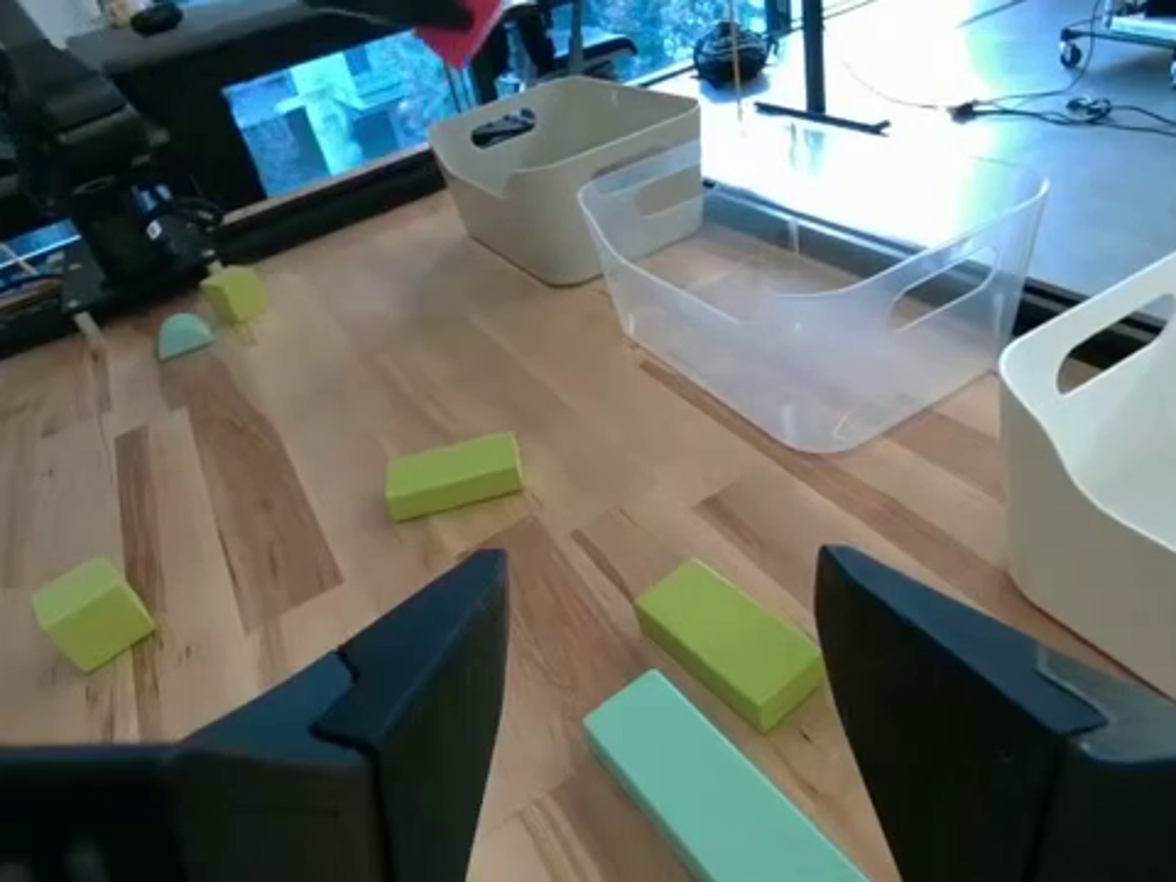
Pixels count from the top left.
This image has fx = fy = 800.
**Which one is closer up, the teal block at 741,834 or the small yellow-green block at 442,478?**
The teal block.

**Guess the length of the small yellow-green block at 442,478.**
5.9 cm.

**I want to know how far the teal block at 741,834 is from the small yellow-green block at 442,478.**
20.4 cm.

